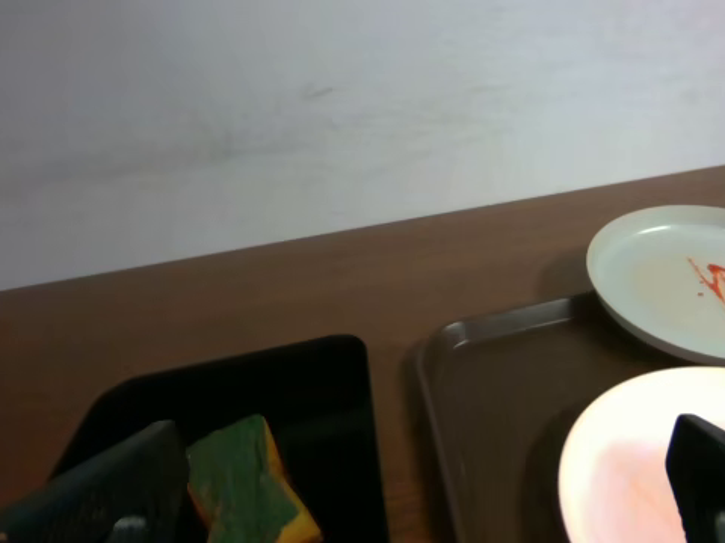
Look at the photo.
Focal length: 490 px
How much more must the gripper move forward for its fingers to be level with the brown tray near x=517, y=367? -> 0.221 m
To get my fingers lined up with the brown tray, which way and how far do I move sideways? -> Right 0.064 m
